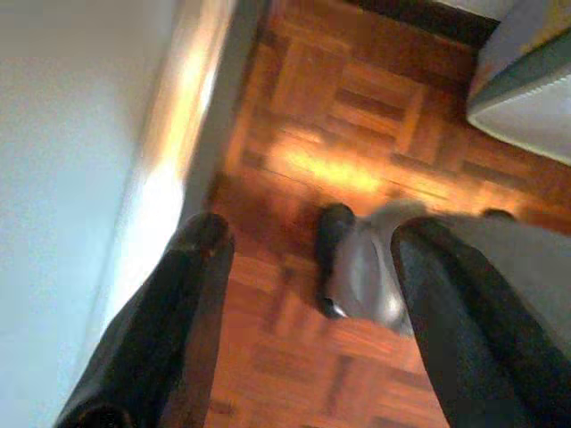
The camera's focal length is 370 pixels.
Is the surface at (388,17) at less than 30 centimeters from the camera? Return a boolean.

False

What's the straight distance from the surface at (177,135) over to the surface at (282,244), in centimeters?

25.2 centimeters

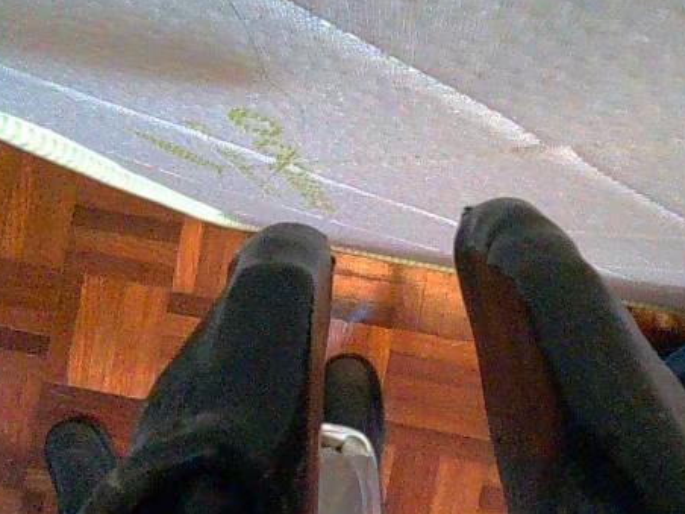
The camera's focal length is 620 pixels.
Is the surface at (358,270) at less than 40 centimeters from the camera? Return a boolean.

False

What's the straight distance from the surface at (358,270) over to the surface at (2,357), in centimeters?

41.3 centimeters

